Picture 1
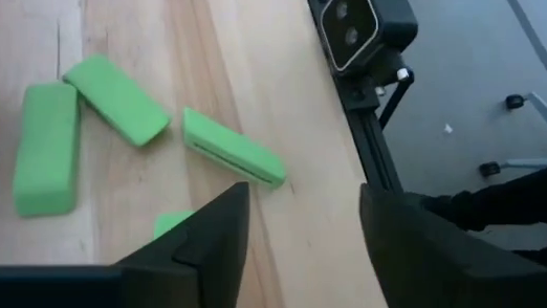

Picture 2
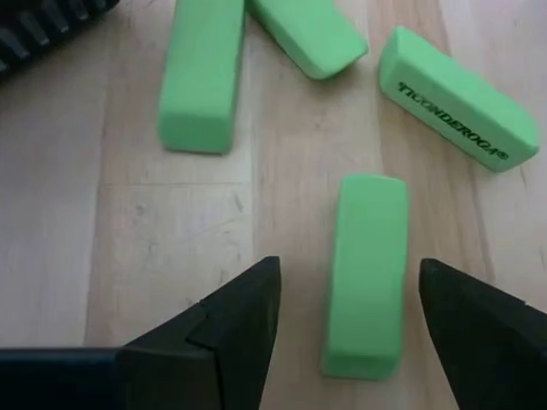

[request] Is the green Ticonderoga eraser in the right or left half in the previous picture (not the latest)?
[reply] left
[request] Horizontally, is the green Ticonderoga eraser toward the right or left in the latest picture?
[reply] right
